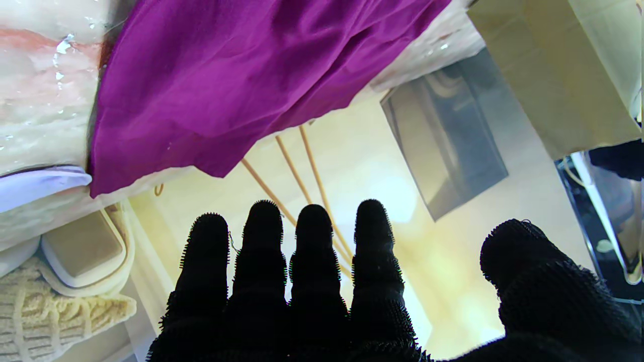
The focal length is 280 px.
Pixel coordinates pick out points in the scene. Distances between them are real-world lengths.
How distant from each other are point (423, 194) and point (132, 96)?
72.3cm

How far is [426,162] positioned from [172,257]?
0.671m

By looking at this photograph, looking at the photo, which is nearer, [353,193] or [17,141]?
[17,141]

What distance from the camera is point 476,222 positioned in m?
0.827

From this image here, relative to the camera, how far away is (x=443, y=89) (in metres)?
0.826

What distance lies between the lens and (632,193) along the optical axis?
1.206 metres

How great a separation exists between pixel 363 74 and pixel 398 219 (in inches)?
16.31

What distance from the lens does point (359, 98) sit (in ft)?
2.134

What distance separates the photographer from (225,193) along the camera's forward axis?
58.2cm

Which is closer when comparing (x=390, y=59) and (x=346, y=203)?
(x=390, y=59)

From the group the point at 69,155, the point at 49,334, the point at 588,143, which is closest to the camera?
the point at 69,155

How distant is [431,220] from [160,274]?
2.189 ft

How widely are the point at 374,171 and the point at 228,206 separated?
37.4 cm

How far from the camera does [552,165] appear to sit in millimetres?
987

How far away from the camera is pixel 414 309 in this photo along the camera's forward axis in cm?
69.7

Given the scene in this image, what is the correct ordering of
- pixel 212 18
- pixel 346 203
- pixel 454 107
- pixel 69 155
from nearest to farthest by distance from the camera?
pixel 212 18 → pixel 69 155 → pixel 346 203 → pixel 454 107

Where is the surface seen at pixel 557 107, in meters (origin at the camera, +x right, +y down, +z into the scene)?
(0.322, -0.103, 0.366)

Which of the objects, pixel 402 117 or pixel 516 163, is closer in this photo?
pixel 402 117

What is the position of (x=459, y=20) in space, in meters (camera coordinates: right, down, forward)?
(0.241, -0.278, 0.464)

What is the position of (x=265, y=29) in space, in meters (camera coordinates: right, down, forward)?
(-0.041, -0.121, 0.215)

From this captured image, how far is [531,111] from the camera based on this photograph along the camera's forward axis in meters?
0.387

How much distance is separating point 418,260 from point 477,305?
23.9 centimetres

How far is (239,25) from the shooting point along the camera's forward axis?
0.162m
